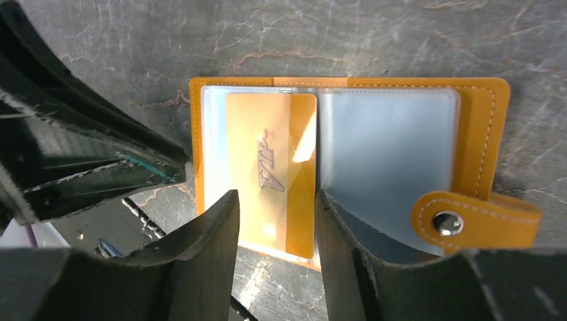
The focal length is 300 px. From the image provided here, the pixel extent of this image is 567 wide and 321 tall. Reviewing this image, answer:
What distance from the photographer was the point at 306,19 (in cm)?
14.4

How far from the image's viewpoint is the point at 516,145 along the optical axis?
11.3 centimetres

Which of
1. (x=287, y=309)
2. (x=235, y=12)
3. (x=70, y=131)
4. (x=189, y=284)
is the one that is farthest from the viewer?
(x=287, y=309)

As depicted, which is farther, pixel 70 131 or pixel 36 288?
pixel 70 131

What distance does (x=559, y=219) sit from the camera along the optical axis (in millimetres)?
111

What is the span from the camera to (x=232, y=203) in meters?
0.12

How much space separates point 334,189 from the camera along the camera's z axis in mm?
144

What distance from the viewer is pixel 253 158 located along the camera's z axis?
16.3cm

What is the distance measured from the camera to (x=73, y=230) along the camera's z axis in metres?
0.31

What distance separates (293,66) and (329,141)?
4.4 centimetres

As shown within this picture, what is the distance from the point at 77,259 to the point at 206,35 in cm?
16.8

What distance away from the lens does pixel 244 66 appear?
6.60 inches

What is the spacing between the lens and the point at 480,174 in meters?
0.12

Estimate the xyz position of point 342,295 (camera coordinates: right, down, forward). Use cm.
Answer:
(1.6, 3.7, 8.1)

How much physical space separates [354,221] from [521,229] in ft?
0.18

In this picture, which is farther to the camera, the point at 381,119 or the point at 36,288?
the point at 381,119

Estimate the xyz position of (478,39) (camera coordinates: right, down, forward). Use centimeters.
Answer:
(7.3, -4.5, 11.2)

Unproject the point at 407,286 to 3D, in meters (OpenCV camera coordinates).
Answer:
(0.019, 0.019, 0.045)

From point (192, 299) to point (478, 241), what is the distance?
10.1cm

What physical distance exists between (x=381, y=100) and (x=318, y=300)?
12.0 cm

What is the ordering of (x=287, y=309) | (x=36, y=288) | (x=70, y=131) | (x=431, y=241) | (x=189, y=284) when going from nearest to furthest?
(x=36, y=288), (x=189, y=284), (x=431, y=241), (x=70, y=131), (x=287, y=309)

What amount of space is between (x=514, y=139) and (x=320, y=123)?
7.6 centimetres

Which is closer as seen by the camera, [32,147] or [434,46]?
[434,46]
